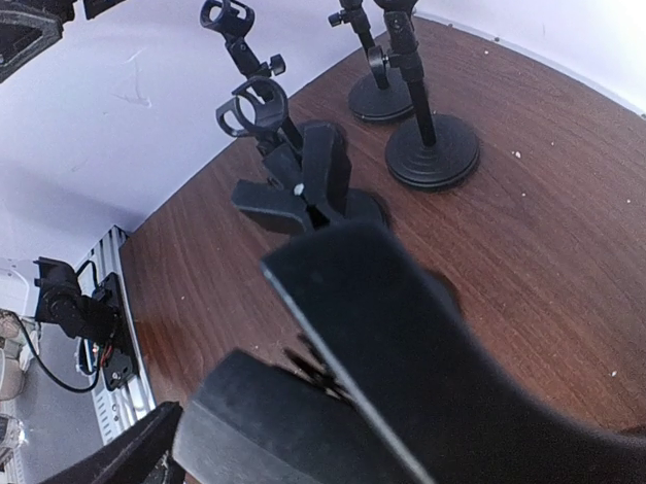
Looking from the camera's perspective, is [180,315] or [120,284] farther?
[120,284]

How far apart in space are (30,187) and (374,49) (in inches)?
23.19

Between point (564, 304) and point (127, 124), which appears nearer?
point (564, 304)

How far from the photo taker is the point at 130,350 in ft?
1.387

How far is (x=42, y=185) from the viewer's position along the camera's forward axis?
46.8cm

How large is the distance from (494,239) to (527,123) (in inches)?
6.60

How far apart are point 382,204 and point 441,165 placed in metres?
0.079

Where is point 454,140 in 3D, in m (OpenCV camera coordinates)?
(0.148, -0.114, 0.364)

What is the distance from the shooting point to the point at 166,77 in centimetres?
48.0

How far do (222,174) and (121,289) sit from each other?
25.1 cm

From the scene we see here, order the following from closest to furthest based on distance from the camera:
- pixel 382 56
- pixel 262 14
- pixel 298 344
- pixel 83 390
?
pixel 382 56, pixel 298 344, pixel 83 390, pixel 262 14

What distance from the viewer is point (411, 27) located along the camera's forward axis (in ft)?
0.809

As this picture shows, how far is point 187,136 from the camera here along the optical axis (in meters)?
0.565

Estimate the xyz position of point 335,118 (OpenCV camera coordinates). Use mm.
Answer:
(18, -178, 484)

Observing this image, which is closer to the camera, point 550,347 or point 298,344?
point 550,347

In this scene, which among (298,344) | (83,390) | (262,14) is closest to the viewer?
(298,344)

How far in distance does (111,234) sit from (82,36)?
14.45 inches

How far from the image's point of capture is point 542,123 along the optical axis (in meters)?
0.348

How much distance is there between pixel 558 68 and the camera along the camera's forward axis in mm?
383

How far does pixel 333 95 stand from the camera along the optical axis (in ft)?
1.684

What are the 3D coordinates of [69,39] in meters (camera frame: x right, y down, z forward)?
(-0.371, -0.293, 0.355)

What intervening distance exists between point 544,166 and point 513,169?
0.037m

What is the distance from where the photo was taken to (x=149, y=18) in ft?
1.316
